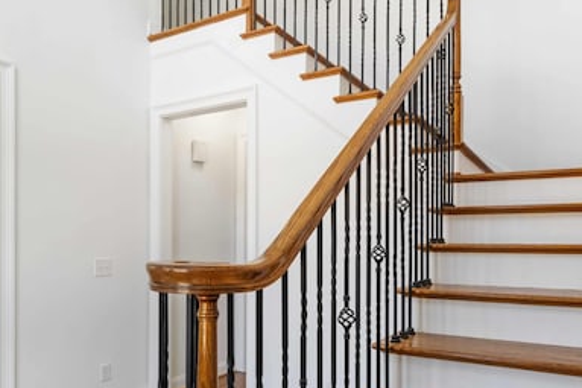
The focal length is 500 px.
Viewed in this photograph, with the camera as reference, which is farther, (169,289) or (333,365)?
(333,365)

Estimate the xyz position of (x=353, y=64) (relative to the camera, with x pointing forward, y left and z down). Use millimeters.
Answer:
(4403, -550, -1122)

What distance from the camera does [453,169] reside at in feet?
8.74

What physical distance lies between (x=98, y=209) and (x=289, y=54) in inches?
63.7

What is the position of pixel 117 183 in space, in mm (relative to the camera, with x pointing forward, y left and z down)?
(3536, 1193, -68)

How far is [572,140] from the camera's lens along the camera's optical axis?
354cm

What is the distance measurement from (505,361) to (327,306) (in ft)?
5.11

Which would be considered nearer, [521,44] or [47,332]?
[47,332]

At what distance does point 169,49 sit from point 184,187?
1.07 meters

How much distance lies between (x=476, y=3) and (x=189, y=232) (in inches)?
115

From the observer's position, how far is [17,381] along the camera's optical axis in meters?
2.88

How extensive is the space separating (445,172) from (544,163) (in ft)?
5.12

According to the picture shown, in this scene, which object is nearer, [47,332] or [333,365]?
[333,365]

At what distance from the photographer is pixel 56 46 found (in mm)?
3212

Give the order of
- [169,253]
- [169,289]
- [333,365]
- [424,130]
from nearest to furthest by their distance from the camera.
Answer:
[169,289]
[333,365]
[424,130]
[169,253]

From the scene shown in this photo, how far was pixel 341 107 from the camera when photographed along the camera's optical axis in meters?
2.96

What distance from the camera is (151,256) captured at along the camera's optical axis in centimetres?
369

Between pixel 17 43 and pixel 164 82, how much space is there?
39.3 inches

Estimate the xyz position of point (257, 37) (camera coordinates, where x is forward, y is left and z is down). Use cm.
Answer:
(331, 21, -101)

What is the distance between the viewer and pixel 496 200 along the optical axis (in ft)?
8.38

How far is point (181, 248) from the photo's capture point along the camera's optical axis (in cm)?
405

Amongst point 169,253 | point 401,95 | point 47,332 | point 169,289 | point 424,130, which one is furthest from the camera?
point 169,253

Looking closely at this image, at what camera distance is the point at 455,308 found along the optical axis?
1.86m
